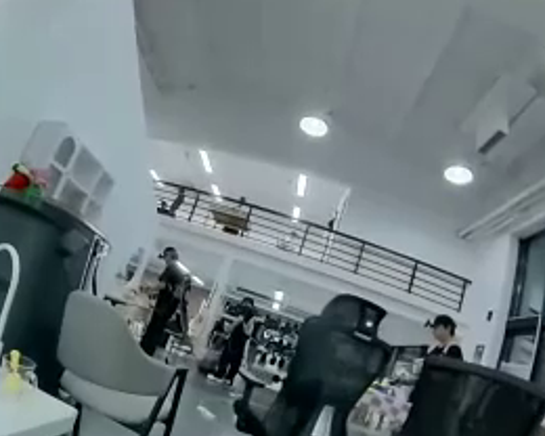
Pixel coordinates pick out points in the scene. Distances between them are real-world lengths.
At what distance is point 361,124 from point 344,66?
4.677 ft

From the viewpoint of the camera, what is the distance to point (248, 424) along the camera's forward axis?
1.292m

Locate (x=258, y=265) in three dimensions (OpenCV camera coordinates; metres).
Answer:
(-0.278, 0.967, 6.557)

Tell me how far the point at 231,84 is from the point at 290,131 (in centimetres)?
164.0

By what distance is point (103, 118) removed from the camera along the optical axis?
305.4 cm

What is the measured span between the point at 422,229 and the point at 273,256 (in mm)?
3504

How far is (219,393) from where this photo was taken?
3561 millimetres

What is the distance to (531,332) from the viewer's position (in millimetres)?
4523

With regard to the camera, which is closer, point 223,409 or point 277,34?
point 223,409

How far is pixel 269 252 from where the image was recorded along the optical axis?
21.646 ft

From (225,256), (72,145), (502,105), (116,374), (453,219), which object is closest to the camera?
(116,374)

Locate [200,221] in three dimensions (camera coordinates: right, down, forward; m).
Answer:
(-1.644, 0.037, 7.231)

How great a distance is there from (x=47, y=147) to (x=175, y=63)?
17.758 ft

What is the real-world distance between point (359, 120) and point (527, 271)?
4.476 metres

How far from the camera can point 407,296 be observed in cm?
633.2

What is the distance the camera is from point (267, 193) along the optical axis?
8.088 meters

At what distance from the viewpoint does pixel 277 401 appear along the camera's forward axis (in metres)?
1.270

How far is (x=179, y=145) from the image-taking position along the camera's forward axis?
807.5 cm

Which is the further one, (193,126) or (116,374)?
(193,126)

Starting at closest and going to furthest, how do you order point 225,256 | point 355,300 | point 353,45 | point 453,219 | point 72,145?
1. point 355,300
2. point 72,145
3. point 353,45
4. point 225,256
5. point 453,219

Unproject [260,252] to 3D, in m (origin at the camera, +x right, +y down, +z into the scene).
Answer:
(-0.236, 0.708, 6.613)

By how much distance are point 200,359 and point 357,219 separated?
4.544 metres

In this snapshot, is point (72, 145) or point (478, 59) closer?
point (72, 145)
